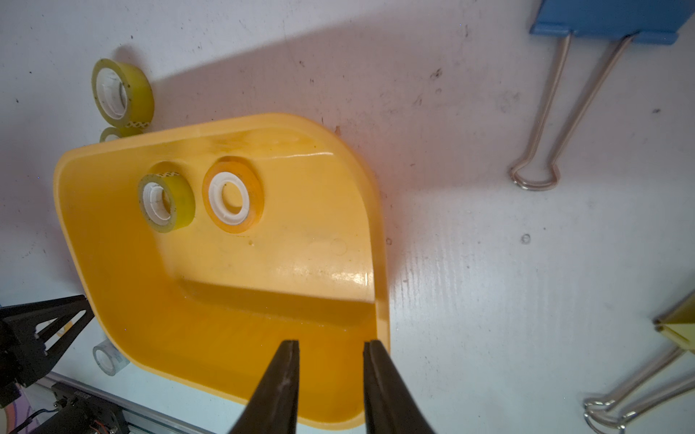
required lateral move for the glossy yellow-orange plastic storage box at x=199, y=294: left
the glossy yellow-orange plastic storage box forward distance from tips along the tool axis (millimetres): 127
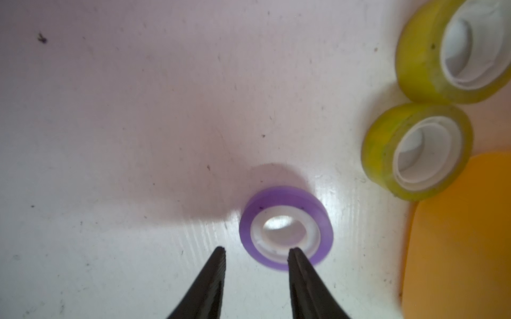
required lateral move for the purple roll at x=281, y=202: right
the purple roll forward distance from tips along the tool axis (millimetres): 16
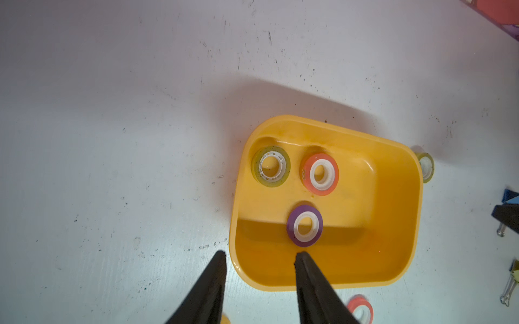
required lateral move for the glossy yellow-orange plastic storage box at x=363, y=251: right
the purple roll at x=303, y=240 forward distance from tips along the tool axis (millimetres): 115
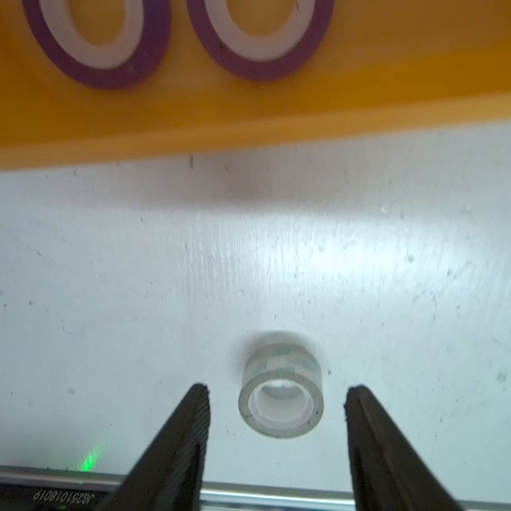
required lateral move for the slim purple roll at x=114, y=78: left
the slim purple roll at x=114, y=78 forward distance from tips along the tool axis (millimetres): 73
